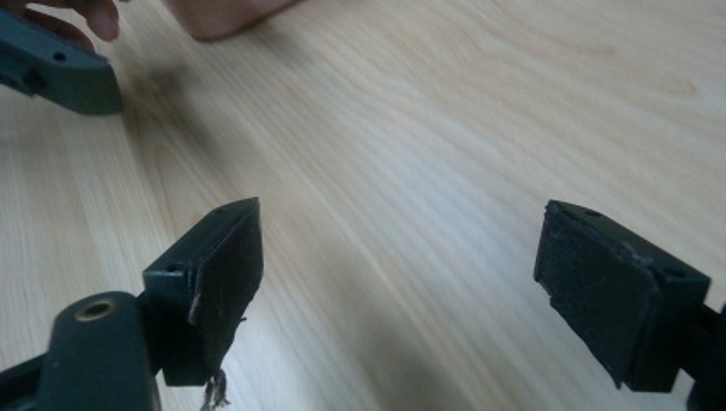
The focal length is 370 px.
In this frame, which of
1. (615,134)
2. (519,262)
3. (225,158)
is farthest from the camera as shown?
(225,158)

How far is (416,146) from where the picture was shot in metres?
0.183

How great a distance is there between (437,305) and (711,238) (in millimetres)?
106

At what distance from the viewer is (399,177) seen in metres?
0.175

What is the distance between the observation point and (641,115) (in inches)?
6.85

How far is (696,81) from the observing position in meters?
0.180

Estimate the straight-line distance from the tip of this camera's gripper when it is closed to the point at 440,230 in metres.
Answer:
0.051

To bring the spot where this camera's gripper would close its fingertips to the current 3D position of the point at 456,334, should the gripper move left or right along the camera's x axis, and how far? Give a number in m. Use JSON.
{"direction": "right", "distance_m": 0.025}

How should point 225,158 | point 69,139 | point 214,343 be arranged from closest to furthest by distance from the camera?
point 214,343 → point 225,158 → point 69,139

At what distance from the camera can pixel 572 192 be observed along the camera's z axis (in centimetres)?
15.8

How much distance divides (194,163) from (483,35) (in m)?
0.181

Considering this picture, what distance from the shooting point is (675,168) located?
0.515 ft

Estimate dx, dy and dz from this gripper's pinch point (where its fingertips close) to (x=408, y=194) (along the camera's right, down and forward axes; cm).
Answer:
(1.2, -1.1, 5.7)

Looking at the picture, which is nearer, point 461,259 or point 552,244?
point 552,244

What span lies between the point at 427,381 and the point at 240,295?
0.078 meters

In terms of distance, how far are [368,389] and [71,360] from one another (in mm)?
99

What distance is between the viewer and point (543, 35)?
21.3cm

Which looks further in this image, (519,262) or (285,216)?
(285,216)

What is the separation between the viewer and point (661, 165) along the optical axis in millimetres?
159

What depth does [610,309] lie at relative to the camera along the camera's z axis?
0.071m

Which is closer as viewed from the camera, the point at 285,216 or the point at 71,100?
the point at 71,100

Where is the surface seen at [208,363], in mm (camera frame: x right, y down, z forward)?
(-28, 29, 67)

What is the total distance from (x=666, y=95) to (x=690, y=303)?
164 millimetres

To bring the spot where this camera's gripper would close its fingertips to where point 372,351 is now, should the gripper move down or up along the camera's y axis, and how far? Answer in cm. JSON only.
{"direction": "down", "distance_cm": 4.7}

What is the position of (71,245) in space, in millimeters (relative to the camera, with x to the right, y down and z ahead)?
(-141, 20, 178)

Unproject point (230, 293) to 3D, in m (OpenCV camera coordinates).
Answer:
(-0.028, 0.019, 0.078)

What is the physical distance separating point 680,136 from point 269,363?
0.200 metres
